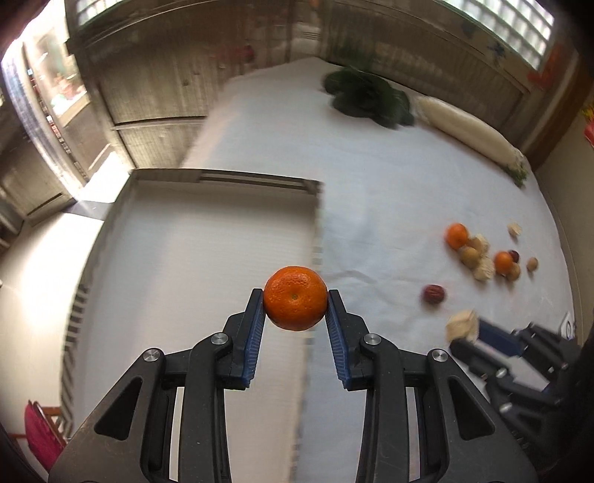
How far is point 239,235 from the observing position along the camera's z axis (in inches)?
8.65

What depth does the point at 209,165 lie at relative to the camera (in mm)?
266

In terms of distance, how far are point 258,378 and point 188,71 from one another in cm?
75.9

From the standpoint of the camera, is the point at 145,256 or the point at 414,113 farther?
the point at 414,113

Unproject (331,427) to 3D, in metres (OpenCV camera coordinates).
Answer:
(0.031, 0.155, 0.144)

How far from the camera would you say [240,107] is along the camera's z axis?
0.33 meters

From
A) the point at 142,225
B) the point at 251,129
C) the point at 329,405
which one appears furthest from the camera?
the point at 251,129

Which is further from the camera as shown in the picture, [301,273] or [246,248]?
[246,248]

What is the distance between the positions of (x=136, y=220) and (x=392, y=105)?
0.42 m

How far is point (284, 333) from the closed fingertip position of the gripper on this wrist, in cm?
6.6

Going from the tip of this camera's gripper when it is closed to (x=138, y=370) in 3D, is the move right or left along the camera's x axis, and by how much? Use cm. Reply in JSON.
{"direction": "left", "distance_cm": 5.3}

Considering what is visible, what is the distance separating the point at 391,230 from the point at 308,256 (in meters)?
0.11

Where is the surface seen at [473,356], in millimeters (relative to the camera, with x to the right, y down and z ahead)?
(125, 79, 108)

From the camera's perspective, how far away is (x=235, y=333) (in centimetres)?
8.4

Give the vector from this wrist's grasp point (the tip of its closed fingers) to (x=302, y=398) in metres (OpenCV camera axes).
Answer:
(0.007, 0.092, 0.025)

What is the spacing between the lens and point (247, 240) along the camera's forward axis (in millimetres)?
218

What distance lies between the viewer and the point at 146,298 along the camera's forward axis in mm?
180

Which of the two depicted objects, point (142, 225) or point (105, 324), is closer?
point (105, 324)

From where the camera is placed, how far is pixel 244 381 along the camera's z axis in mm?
66

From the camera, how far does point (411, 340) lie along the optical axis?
18.4 centimetres

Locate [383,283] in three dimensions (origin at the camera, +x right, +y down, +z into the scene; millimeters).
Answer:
(87, 40, 210)

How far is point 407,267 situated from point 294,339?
137mm

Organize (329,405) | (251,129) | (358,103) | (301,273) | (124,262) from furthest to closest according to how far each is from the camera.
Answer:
(358,103)
(251,129)
(124,262)
(329,405)
(301,273)

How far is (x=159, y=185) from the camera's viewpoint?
0.23 metres

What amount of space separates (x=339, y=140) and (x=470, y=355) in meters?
0.30

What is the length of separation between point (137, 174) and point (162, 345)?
0.20 meters

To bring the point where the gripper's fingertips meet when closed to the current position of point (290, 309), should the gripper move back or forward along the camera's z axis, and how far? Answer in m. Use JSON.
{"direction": "back", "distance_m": 0.027}
